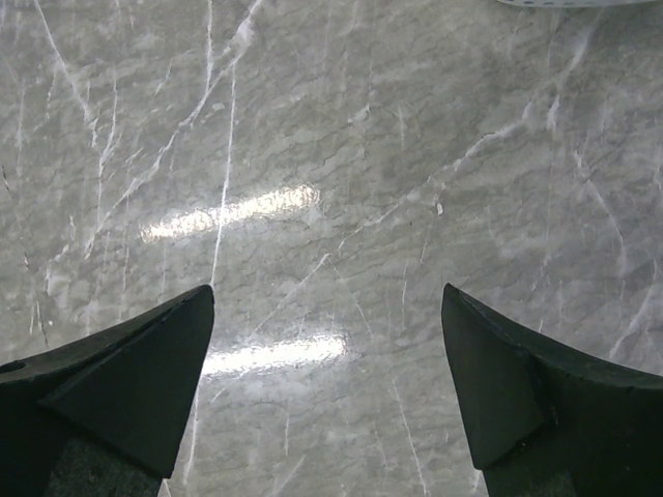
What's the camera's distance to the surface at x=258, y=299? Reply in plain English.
I'd say 303 mm.
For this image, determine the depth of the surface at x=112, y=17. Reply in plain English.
Depth: 305 mm.
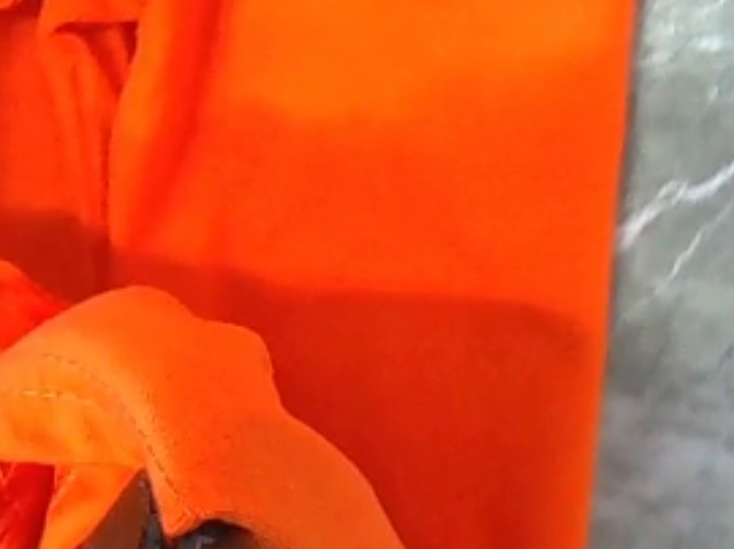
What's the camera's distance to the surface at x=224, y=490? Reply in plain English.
I'd say 126 mm.
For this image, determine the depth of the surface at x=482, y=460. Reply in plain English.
Depth: 250 mm.
